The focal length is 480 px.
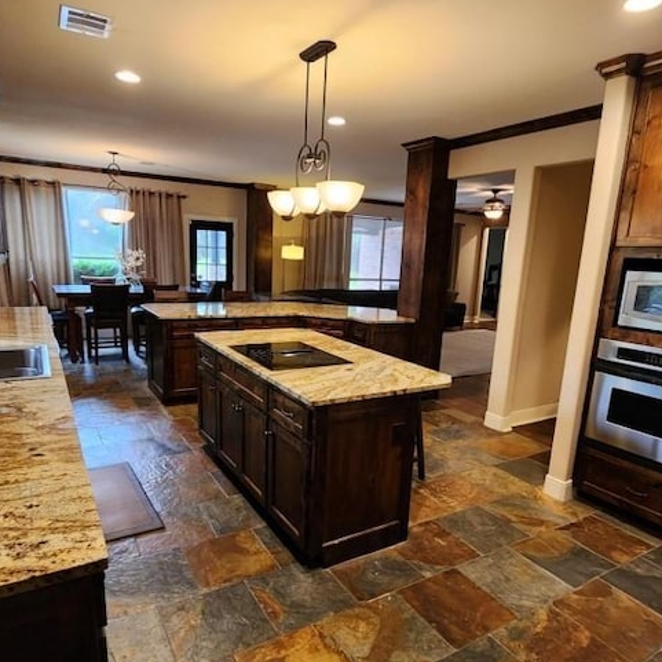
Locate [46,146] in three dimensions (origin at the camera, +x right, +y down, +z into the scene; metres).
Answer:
(-3.47, -2.22, 5.92)

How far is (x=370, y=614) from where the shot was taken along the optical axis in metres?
1.98

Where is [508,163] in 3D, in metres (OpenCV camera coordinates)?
(1.49, -1.40, 4.16)

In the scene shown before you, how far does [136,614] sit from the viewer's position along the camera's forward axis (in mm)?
1911

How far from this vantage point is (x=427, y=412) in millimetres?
4749

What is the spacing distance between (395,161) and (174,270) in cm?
412

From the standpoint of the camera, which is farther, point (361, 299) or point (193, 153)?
point (361, 299)

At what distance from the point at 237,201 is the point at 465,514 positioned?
7005 mm

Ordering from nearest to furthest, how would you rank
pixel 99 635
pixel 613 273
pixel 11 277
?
pixel 99 635 → pixel 613 273 → pixel 11 277

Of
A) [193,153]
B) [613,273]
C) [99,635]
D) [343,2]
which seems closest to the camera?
[99,635]

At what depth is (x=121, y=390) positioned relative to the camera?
5.00 metres

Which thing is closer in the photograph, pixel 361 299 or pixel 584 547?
pixel 584 547

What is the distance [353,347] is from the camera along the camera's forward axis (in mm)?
3200

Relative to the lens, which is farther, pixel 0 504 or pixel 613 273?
pixel 613 273

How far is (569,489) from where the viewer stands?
3091 millimetres

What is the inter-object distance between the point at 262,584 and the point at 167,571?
1.53 ft

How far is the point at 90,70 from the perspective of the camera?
324cm

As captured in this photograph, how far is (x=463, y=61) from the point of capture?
2.83 metres

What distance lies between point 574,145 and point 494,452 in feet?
7.87

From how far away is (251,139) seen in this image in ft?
16.4

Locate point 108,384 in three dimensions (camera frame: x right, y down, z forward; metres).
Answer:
(-2.45, 0.60, 5.19)

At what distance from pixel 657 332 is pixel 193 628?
272cm

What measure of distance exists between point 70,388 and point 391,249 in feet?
26.2
